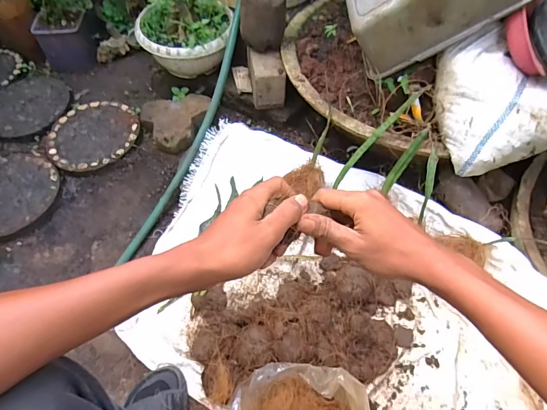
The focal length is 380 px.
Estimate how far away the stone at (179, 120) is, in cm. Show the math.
Edge pixels: (140, 113), (206, 113)
True span ≈ 18.0 cm
Apparent span = 206 - 140 = 66 px
Distance = focal length · true span / apparent span = 380 · 18.0 / 66 = 103.6 cm
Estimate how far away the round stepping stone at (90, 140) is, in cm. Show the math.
Edge pixels: (43, 137), (137, 137)
True span ≈ 26.0 cm
Apparent span = 137 - 43 = 94 px
Distance = focal length · true span / apparent span = 380 · 26.0 / 94 = 105.1 cm
